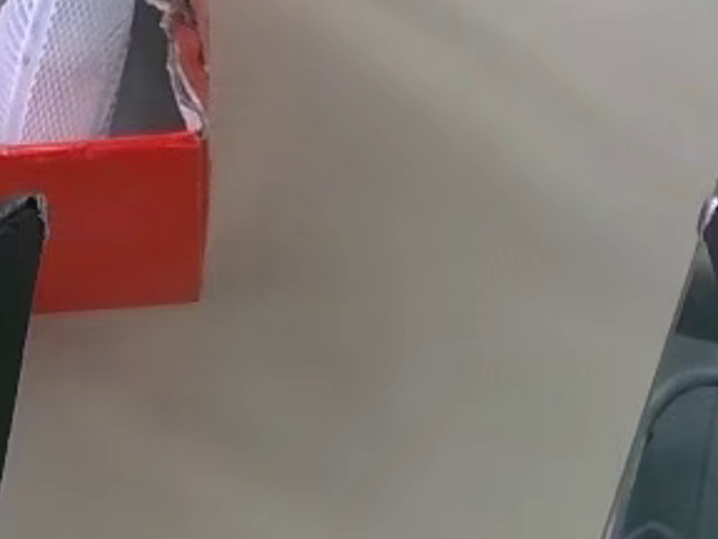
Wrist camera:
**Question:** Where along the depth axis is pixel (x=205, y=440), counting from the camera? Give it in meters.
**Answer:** Approx. 0.214 meters

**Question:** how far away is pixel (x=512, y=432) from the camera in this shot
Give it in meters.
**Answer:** Approx. 0.224 meters

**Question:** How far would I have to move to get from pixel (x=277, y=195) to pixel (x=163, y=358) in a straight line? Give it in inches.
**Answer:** Approx. 1.9 inches

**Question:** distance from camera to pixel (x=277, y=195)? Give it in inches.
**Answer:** Approx. 9.3 inches

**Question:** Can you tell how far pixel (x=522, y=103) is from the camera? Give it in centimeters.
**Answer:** Approx. 25.6 centimeters

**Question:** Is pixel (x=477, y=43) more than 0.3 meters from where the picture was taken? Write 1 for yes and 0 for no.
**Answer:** 0

